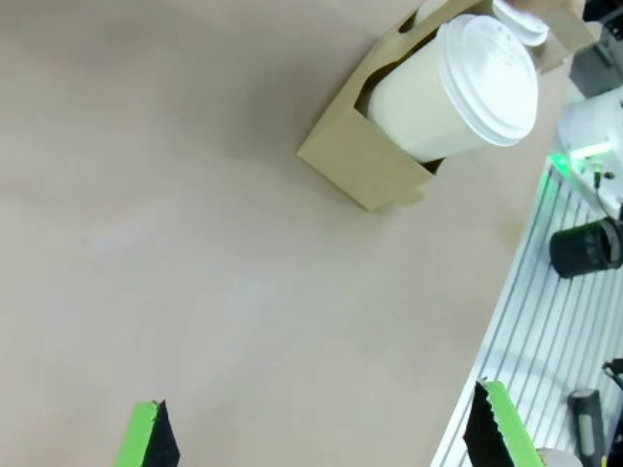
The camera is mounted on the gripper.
<question>Does the cup seen at (458, 87) sit beyond the 0.19 m mark from the camera?</question>
<answer>yes</answer>
<question>Does the carrier seen at (358, 164) sit beyond the 0.6 m mark from the camera?</question>
<answer>no</answer>
<question>Does point (176, 59) sit beyond the 0.17 m mark from the camera?</question>
<answer>yes</answer>
<question>Does point (345, 24) sit beyond the 1 m mark from the camera?</question>
<answer>no</answer>
<question>Does point (117, 389) sit beyond the 0.7 m mark from the camera?</question>
<answer>no</answer>
<question>Does point (83, 40) sit beyond the 0.7 m mark from the camera?</question>
<answer>no</answer>
<question>Which of these is closer to the viewer: point (250, 452) or point (394, 19)?</question>
<answer>point (250, 452)</answer>
